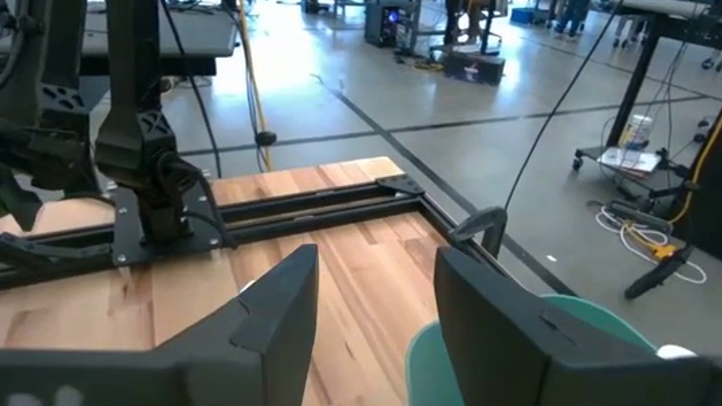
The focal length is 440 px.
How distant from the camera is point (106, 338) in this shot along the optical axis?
429 mm

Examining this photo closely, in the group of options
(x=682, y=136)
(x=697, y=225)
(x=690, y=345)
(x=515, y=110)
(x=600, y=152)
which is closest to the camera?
(x=690, y=345)

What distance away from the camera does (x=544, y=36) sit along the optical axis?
5.527m

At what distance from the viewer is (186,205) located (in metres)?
0.565

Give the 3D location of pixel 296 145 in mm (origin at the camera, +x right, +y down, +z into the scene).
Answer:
(-431, -383, 2868)

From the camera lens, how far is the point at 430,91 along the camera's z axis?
398.4 cm

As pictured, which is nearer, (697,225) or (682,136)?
(697,225)

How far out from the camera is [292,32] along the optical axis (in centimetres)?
547.8

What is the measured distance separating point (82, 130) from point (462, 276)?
1.263 feet

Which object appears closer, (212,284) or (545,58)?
(212,284)

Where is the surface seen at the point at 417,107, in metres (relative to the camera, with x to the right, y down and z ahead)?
(0.458, -0.784, 3.587)

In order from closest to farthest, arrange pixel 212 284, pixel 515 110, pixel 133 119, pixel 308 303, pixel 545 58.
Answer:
pixel 308 303
pixel 133 119
pixel 212 284
pixel 515 110
pixel 545 58

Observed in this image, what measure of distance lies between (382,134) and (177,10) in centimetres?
200.1

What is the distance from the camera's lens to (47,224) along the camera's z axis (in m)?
0.576

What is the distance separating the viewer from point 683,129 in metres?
3.177

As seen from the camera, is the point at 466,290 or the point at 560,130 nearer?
the point at 466,290

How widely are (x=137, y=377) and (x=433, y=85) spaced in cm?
432.3

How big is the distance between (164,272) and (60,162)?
21.0 centimetres

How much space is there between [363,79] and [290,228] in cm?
378.7

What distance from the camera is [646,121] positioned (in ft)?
8.619

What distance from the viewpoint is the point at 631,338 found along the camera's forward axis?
13.18 inches

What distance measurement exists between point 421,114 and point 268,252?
3062 millimetres

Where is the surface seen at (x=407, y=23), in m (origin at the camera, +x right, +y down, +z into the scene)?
(0.528, -2.045, 4.928)
